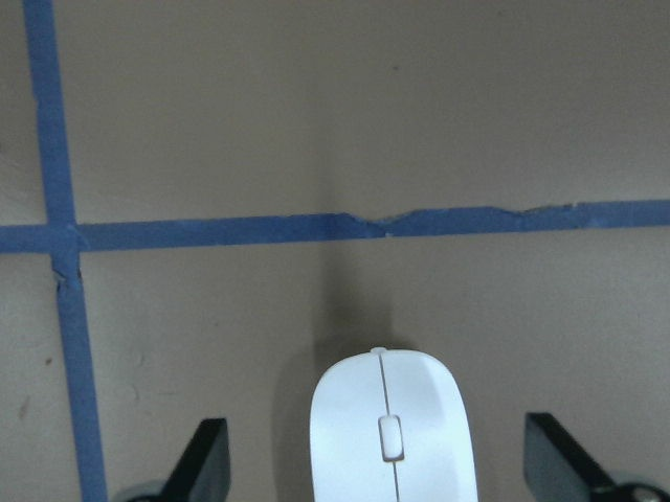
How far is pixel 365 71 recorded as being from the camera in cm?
17.3

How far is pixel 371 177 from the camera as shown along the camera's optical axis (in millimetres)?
178

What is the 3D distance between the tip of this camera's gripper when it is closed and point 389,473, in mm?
20

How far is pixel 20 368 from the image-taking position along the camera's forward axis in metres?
0.182

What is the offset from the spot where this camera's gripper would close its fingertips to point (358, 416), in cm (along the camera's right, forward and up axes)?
(-0.4, 0.8, 0.0)

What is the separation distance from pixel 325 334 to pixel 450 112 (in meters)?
0.094

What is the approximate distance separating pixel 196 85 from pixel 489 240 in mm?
121

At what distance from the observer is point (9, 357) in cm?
18.1

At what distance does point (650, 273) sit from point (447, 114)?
0.331ft

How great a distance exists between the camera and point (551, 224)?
0.603 feet

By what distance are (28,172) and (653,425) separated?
259 millimetres

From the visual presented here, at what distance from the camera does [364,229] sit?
0.181 metres

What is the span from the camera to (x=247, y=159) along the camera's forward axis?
17.6 cm

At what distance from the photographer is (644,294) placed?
0.189 metres

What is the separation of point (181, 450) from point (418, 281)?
11.2 cm

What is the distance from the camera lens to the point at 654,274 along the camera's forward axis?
188mm

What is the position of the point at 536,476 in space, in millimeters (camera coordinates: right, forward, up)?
(56, 137, -64)

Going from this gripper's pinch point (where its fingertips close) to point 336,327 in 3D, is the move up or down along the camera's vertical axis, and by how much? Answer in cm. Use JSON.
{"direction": "up", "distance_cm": 2.8}

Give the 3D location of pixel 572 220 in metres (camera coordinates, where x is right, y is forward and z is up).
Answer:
(0.089, 0.184, 0.012)

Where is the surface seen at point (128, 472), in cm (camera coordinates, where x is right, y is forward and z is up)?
(-8.1, 18.9, -8.6)

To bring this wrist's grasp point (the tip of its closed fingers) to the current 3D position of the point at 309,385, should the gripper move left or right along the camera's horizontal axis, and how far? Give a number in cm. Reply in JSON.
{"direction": "left", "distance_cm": 2.2}

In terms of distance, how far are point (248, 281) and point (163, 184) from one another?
0.152 feet
